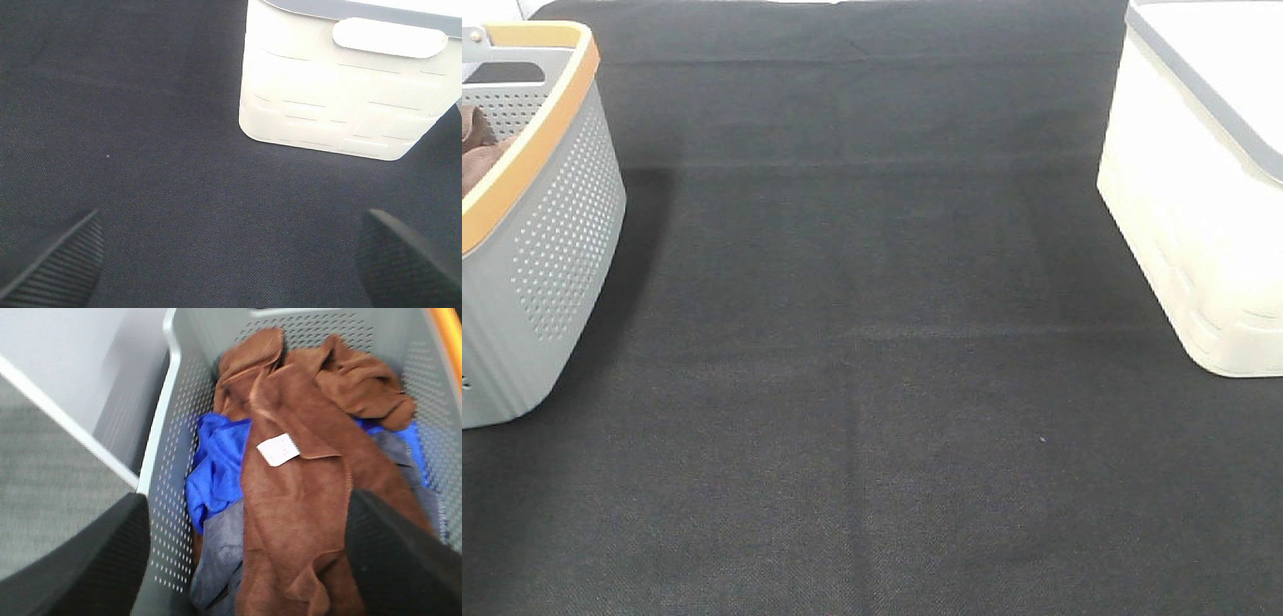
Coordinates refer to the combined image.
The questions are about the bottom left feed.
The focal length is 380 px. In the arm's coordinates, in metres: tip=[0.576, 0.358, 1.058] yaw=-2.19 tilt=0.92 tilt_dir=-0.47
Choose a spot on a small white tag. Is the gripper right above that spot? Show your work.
Small white tag: pixel (277, 448)
Going straight down, the gripper lands at: (289, 598)
Error right in the picture ≈ -0.006 m
Error up in the picture ≈ 0.132 m
Picture right, in the arm's axes = (cos(yaw), sin(yaw)) = (cos(-2.19), sin(-2.19)) = (-0.580, -0.814)
Picture up, in the arm's axes = (-sin(yaw), cos(yaw)) = (0.814, -0.580)
Move = error right × picture right + error up × picture up = -0.006 × (-0.580, -0.814) + 0.132 × (0.814, -0.580) = (0.111, -0.072) m
Goal = tip + move = (0.576, 0.358) + (0.111, -0.072) = (0.687, 0.286) m
Length of the move = √(0.111² + (-0.072)²) = 0.132 m
Lined up (within 0.02 m)? 0.132 ≥ 0.02, so no
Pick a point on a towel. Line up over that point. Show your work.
Towel: pixel (301, 498)
Going straight down, the gripper lands at: (289, 598)
Error right in the picture ≈ 0.014 m
Error up in the picture ≈ 0.087 m
Picture right, in the arm's axes = (cos(yaw), sin(yaw)) = (cos(-2.19), sin(-2.19)) = (-0.580, -0.814)
Picture up, in the arm's axes = (-sin(yaw), cos(yaw)) = (0.814, -0.580)
Move = error right × picture right + error up × picture up = 0.014 × (-0.580, -0.814) + 0.087 × (0.814, -0.580) = (0.063, -0.062) m
Goal = tip + move = (0.576, 0.358) + (0.063, -0.062) = (0.639, 0.296) m
Length of the move = √(0.063² + (-0.062)²) = 0.088 m
Already lined up (within 0.02 m)? 0.088 ≥ 0.02, so no
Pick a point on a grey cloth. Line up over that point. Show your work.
Grey cloth: pixel (220, 559)
Going straight down, the gripper lands at: (289, 598)
Error right in the picture ≈ -0.066 m
Error up in the picture ≈ 0.040 m
Picture right, in the arm's axes = (cos(yaw), sin(yaw)) = (cos(-2.19), sin(-2.19)) = (-0.580, -0.814)
Picture up, in the arm's axes = (-sin(yaw), cos(yaw)) = (0.814, -0.580)
Move = error right × picture right + error up × picture up = -0.066 × (-0.580, -0.814) + 0.040 × (0.814, -0.580) = (0.071, 0.031) m
Goal = tip + move = (0.576, 0.358) + (0.071, 0.031) = (0.647, 0.389) m
Length of the move = √(0.071² + 0.031²) = 0.077 m
Already lined up (within 0.02 m)? 0.077 ≥ 0.02, so no
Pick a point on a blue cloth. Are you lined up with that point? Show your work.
Blue cloth: pixel (216, 459)
Going straight down, the gripper lands at: (289, 598)
Error right in the picture ≈ -0.075 m
Error up in the picture ≈ 0.145 m
Picture right, in the arm's axes = (cos(yaw), sin(yaw)) = (cos(-2.19), sin(-2.19)) = (-0.580, -0.814)
Picture up, in the arm's axes = (-sin(yaw), cos(yaw)) = (0.814, -0.580)
Move = error right × picture right + error up × picture up = -0.075 × (-0.580, -0.814) + 0.145 × (0.814, -0.580) = (0.162, -0.023) m
Goal = tip + move = (0.576, 0.358) + (0.162, -0.023) = (0.738, 0.335) m
Length of the move = √(0.162² + (-0.023)²) = 0.164 m
Lined up (within 0.02 m)? 0.164 ≥ 0.02, so no
